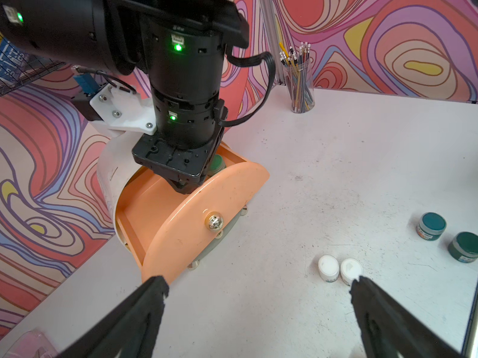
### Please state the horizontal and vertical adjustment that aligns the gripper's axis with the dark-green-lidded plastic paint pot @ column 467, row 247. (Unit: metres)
Right: 0.310 metres and down: 0.137 metres.

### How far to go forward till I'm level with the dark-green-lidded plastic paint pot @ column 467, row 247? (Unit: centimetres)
15.7 centimetres.

